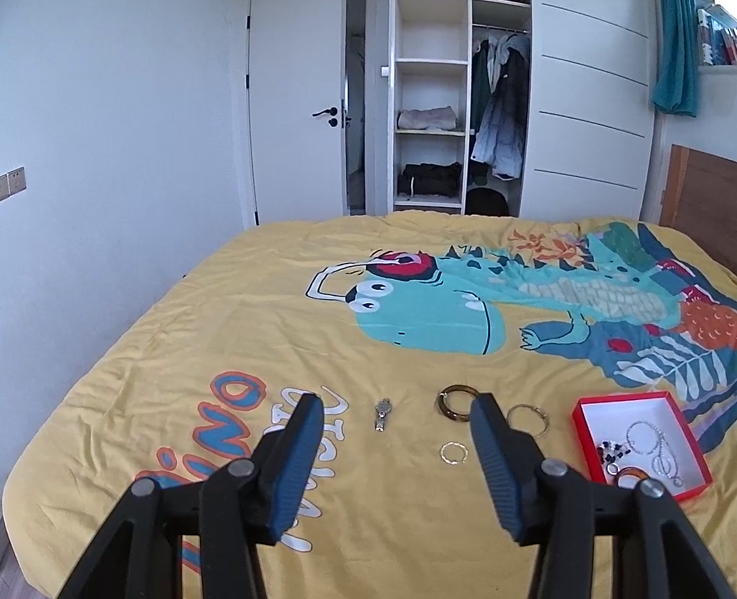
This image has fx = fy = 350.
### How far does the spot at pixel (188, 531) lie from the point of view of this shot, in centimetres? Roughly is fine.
7 cm or so.

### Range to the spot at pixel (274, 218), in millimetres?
Maybe 2372 mm.

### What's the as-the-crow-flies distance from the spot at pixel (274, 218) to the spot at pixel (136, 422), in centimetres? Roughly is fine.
Somewhere around 206 cm.

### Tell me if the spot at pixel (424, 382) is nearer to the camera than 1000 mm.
yes

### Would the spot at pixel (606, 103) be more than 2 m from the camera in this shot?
no

